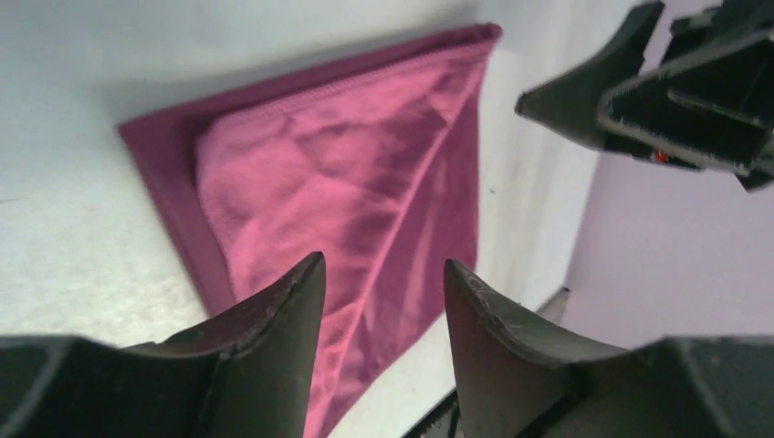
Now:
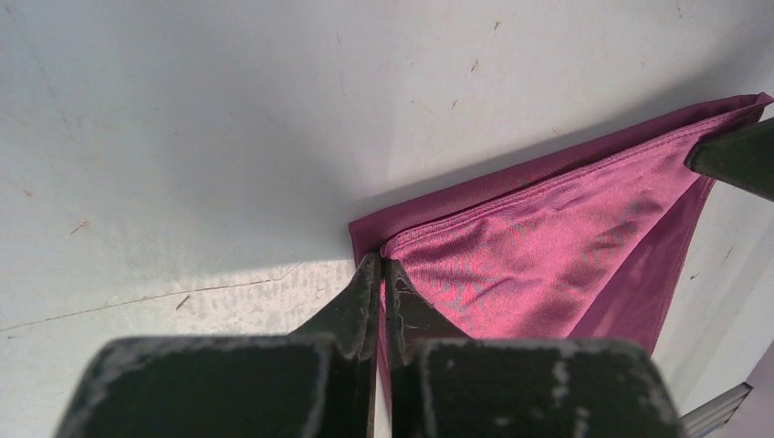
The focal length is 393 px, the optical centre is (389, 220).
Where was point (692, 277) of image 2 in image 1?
[492, 192]
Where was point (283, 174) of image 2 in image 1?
[3, 70]
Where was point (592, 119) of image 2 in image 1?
[355, 37]
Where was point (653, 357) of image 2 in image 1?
[482, 269]
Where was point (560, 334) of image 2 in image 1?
[383, 245]
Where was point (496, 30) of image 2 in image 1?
out of view
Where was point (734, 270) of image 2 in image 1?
[525, 185]
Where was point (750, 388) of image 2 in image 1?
[569, 291]
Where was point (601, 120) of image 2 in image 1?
[363, 39]
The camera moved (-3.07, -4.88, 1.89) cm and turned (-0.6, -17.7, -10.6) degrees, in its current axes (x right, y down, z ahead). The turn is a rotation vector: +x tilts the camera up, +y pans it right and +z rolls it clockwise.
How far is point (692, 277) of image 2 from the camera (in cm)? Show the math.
Same point in image 1: (492, 192)
Lens distortion: small
With the camera's turn undone = (492, 192) rotated by (0.6, 17.7, 10.6) degrees = (642, 218)
Shift in y = 218 − 277 = -59 px
Pixels from centre = 218 − 220 = -2 px
Depth = (focal length × move down − pixels from centre × move ahead) ÷ shift = (393 × (-4.88) − (-2) × 1.89) ÷ (-59) = (-1917.84 − (-3.78)) ÷ (-59) = -1914.06 ÷ (-59) = 32.4 cm
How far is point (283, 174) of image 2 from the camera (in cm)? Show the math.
Same point in image 1: (3, 70)
Lens distortion: small
With the camera's turn undone = (3, 70) rotated by (0.6, 17.7, 10.6) degrees = (215, 49)
Shift in y = 49 − 174 = -125 px
Pixels from centre = 49 − 220 = -171 px
Depth = (focal length × move down − pixels from centre × move ahead) ÷ shift = (393 × (-4.88) − (-171) × 1.89) ÷ (-125) = (-1917.84 − (-323.19)) ÷ (-125) = -1594.65 ÷ (-125) = 12.8 cm
